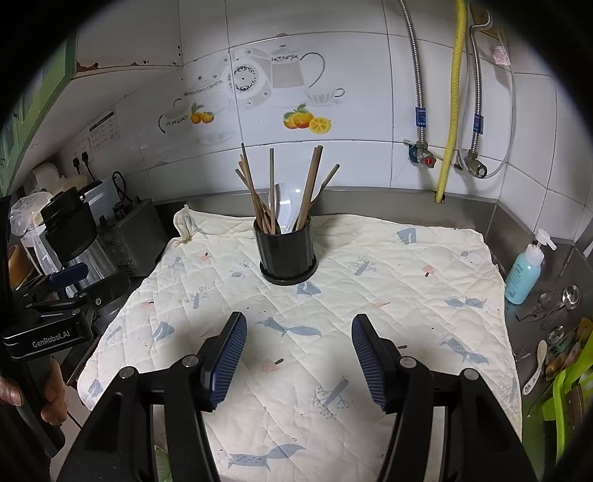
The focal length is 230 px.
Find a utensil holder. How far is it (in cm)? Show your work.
Pixel: (289, 261)
Endpoints: (259, 255), (313, 247)
Size in the image = √((313 − 259)² + (255 − 247)²) = 55 px
Physical size ≈ 9.6 cm
Depth = focal length × physical size ÷ size in the image = 230 × 9.6 ÷ 55 = 40.1 cm
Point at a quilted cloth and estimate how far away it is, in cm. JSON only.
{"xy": [297, 415], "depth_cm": 23.2}
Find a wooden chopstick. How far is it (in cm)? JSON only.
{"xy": [326, 181], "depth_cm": 38.7}
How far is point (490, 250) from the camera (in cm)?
44.0
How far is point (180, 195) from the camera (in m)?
0.567
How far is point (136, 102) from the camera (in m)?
0.390
